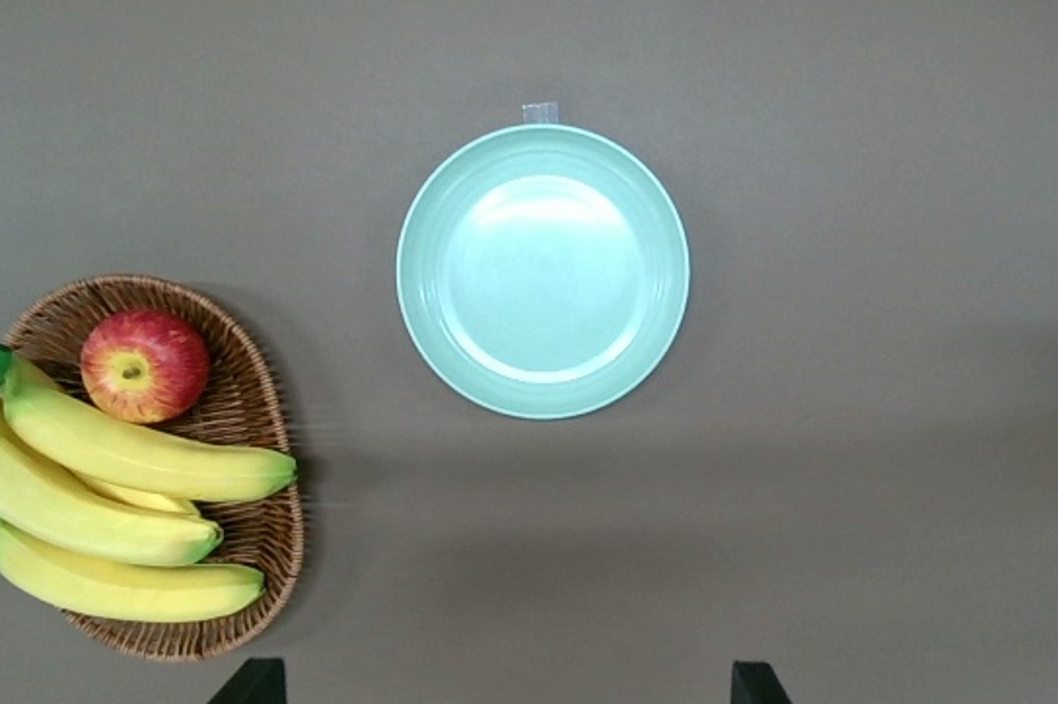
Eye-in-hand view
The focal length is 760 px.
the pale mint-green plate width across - 19.7 cm
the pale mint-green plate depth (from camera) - 52.4 cm
